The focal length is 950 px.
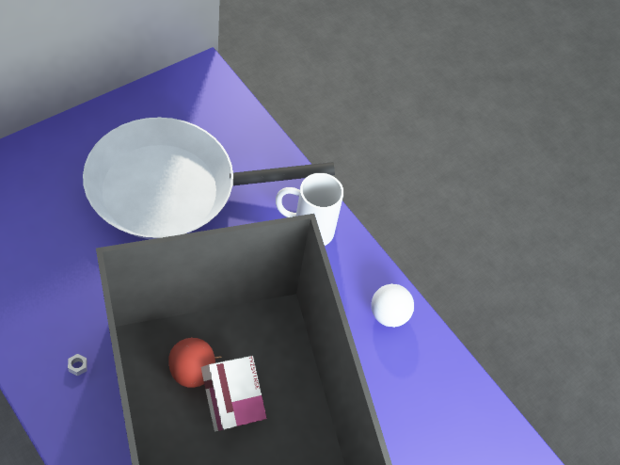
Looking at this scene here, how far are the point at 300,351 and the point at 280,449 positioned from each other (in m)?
0.158

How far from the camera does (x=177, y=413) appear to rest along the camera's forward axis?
1.368 metres

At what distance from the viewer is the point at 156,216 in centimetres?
154.4

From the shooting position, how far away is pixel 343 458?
1.352m

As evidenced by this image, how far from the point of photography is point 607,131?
264.1 centimetres

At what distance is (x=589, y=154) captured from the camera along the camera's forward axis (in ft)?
8.490

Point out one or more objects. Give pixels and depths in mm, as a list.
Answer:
- ball [392,305]: 1433 mm
- nut [75,360]: 1392 mm
- pan [167,177]: 1588 mm
- mug [318,195]: 1536 mm

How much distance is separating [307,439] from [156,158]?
0.550 meters

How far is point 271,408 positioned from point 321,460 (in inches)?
4.20

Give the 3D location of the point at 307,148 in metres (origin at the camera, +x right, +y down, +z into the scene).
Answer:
(-0.007, -0.222, 2.497)

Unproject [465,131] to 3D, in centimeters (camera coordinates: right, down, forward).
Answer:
(42.6, -27.7, 258.6)

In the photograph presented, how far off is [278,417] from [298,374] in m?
0.076

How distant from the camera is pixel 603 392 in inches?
86.58

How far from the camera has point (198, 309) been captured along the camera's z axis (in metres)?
1.453

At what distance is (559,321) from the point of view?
2291 millimetres
